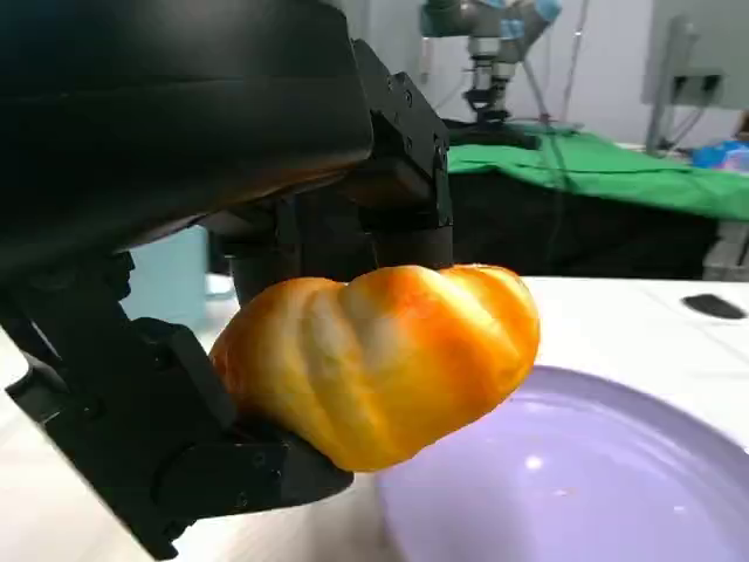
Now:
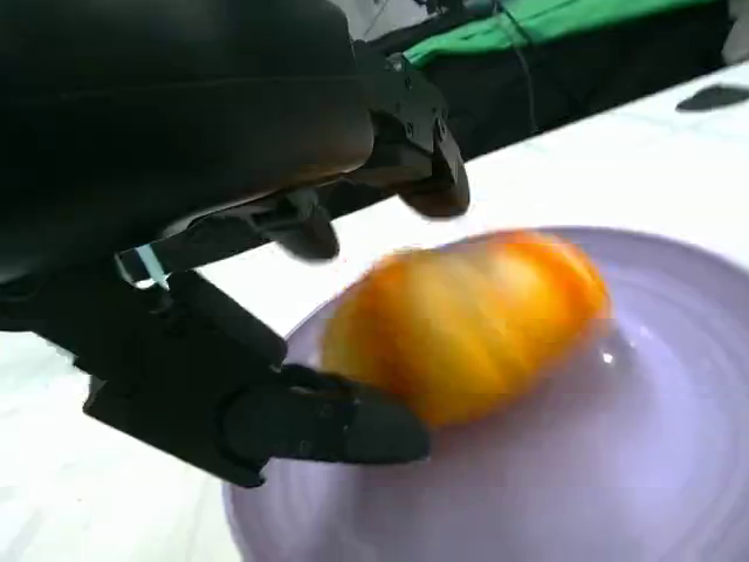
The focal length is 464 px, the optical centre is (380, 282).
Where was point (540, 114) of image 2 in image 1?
[555, 250]
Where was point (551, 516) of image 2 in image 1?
out of view
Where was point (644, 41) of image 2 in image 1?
[651, 226]
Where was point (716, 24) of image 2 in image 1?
[703, 237]
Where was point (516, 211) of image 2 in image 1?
[556, 344]
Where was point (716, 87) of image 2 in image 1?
[709, 296]
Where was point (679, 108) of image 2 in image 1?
[682, 302]
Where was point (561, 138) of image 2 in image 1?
[586, 289]
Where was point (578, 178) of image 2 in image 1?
[606, 334]
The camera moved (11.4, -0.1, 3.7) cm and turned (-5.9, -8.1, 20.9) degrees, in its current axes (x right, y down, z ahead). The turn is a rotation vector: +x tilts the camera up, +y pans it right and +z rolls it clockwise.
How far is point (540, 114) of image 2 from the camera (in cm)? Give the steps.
In image 1: (555, 250)
Lens distortion: small
With the camera's turn undone = (555, 250) rotated by (5.9, 8.1, -20.9) degrees = (603, 120)
Parallax in x = 603 - 540 = 63 px
Pixels from centre = 603 - 380 = 223 px
Depth = (focal length · move right - pixels from centre · move ahead) / parallax = (464 · 11.4 - 223 · 3.7) / 63 = (5289.6 - 825.1) / 63 = 4464.5 / 63 = 70.9 cm
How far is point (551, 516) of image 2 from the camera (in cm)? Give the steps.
In image 1: out of view, so can't triangulate
Estimated depth ≈ 14.2 cm
